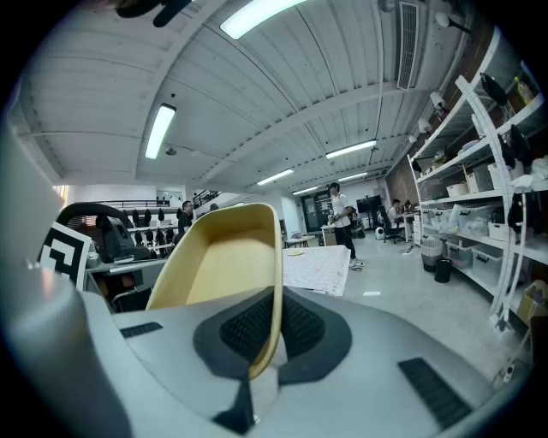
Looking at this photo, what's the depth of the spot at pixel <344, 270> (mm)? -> 604
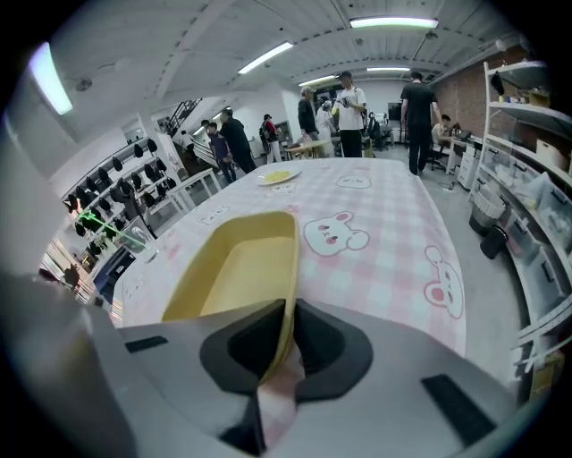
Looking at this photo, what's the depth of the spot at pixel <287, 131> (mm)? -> 4059
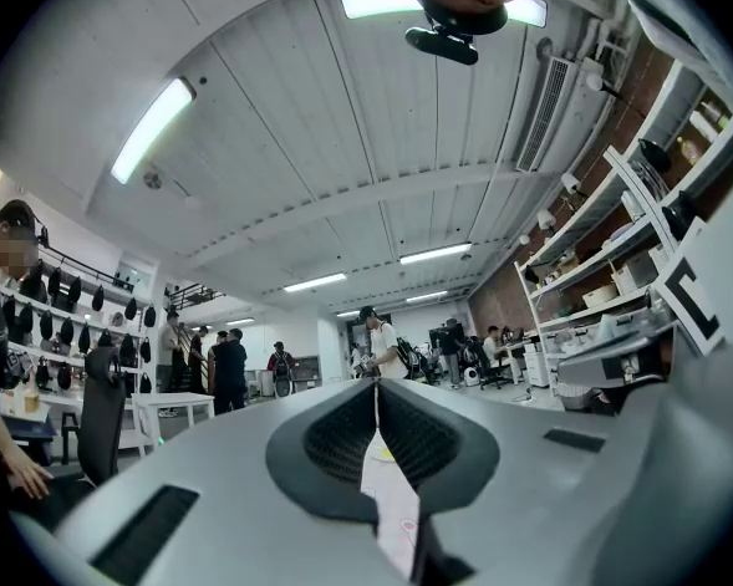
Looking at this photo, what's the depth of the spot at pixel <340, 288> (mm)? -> 4899
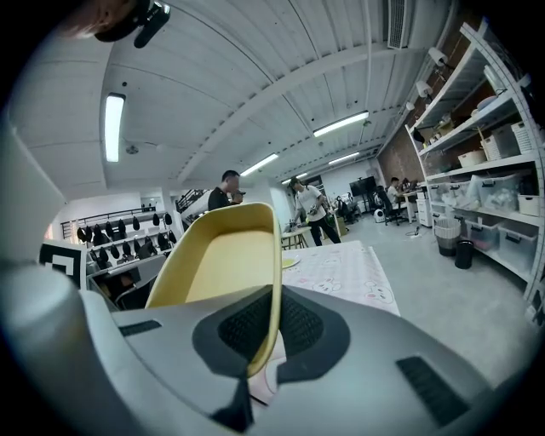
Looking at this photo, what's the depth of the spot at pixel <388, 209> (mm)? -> 2842
